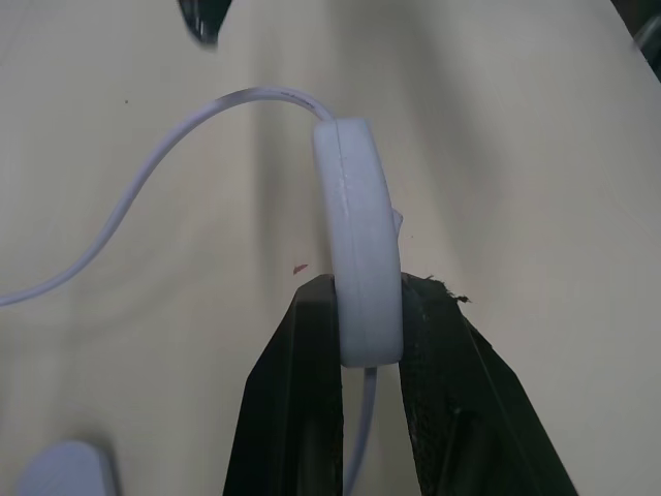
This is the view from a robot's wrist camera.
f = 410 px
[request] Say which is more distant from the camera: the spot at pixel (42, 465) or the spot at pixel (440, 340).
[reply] the spot at pixel (42, 465)
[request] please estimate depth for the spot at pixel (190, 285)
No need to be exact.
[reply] 178 mm
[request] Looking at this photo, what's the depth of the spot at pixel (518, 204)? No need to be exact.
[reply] 164 mm
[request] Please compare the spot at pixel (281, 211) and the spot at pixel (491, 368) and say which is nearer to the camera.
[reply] the spot at pixel (491, 368)
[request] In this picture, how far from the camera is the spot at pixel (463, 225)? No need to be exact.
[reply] 164 mm
